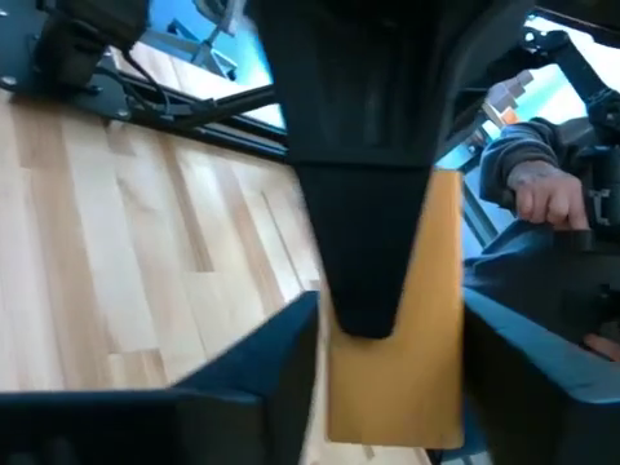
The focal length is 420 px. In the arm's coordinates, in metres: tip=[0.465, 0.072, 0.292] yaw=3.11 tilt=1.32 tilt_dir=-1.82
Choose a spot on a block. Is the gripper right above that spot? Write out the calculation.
Block: at (404, 313)
Going straight down, the gripper lands at: (384, 310)
Gap right in the image ≈ -0.007 m, ignoring height (the point only appears right of the landing spot because of the viewpoint)
Gap up in the image ≈ -0.012 m
Image right, in the arm's axes = (cos(yaw), sin(yaw)) = (cos(3.11), sin(3.11)) = (-1.000, 0.032)
Image up, in the arm's axes = (-sin(yaw), cos(yaw)) = (-0.032, -1.000)
Move = gap right * image right + gap up * image up = -0.007 * (-1.000, 0.032) + (-0.012) * (-0.032, -1.000) = (0.007, 0.012) m
Goal = tip + move = (0.465, 0.072) + (0.007, 0.012) = (0.472, 0.084) m
Length of the move = sqrt(0.007^2 + 0.012^2) = 0.014 m
Lined up (within 0.02 m)? 0.014 < 0.02, so yes
